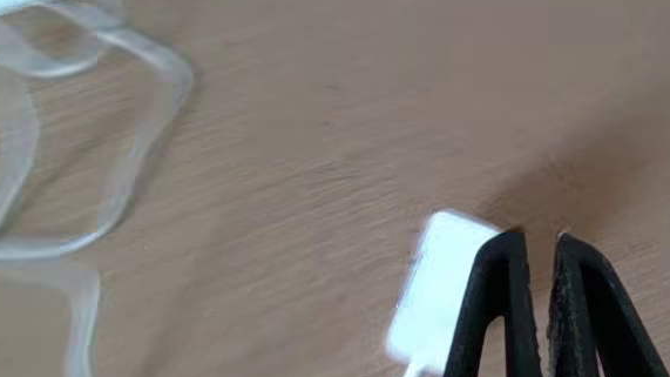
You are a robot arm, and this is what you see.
Operator: Please estimate how far the point at (x=221, y=4) lies from the point at (x=573, y=47).
[1] 17 centimetres
[2] 10 centimetres
Robot: 1
Operator: how far away is the point at (x=309, y=39) from the camera in this shot
[1] 38 centimetres
[2] 59 centimetres
[3] 91 centimetres
Robot: 1
Operator: Estimate how far from the lens the point at (x=221, y=4) is.
[1] 23 centimetres
[2] 39 centimetres
[3] 8 centimetres
[4] 14 centimetres
Robot: 2
Operator: depth of the point at (x=154, y=69)
[1] 62 centimetres
[2] 38 centimetres
Robot: 2
Operator: Estimate the camera's range to the point at (x=26, y=239).
[1] 135 centimetres
[2] 69 centimetres
[3] 18 centimetres
[4] 36 centimetres
Robot: 4
Operator: What's the camera depth reading for the point at (x=573, y=47)?
[1] 36 centimetres
[2] 22 centimetres
Robot: 1
Operator: I'd like the distance from the camera to the point at (x=195, y=341).
[1] 5 centimetres
[2] 33 centimetres
[3] 9 centimetres
[4] 17 centimetres
Robot: 2
Operator: Camera distance of the point at (x=595, y=79)?
[1] 36 centimetres
[2] 19 centimetres
Robot: 1
